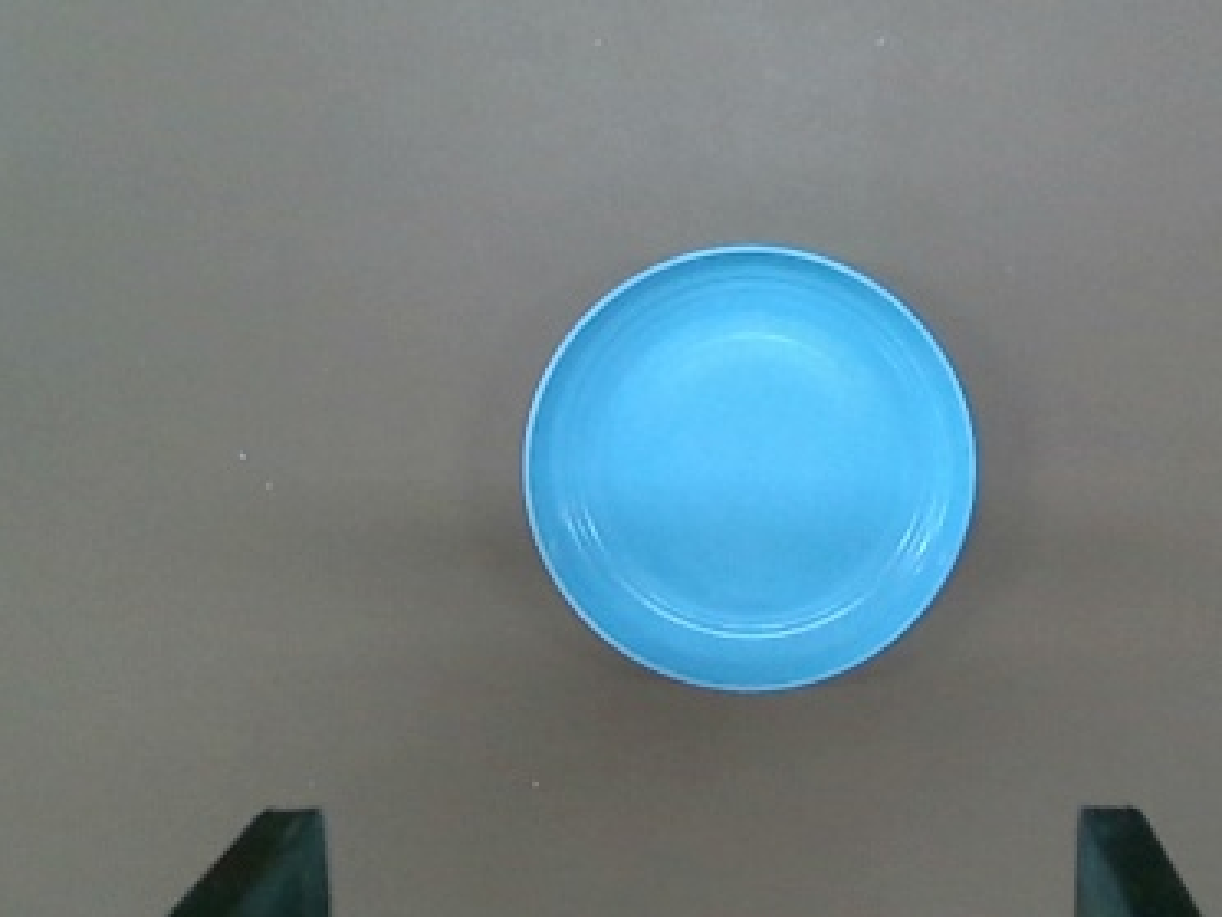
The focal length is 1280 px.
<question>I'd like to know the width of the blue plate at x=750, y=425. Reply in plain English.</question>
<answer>I'd put it at 195 millimetres.</answer>
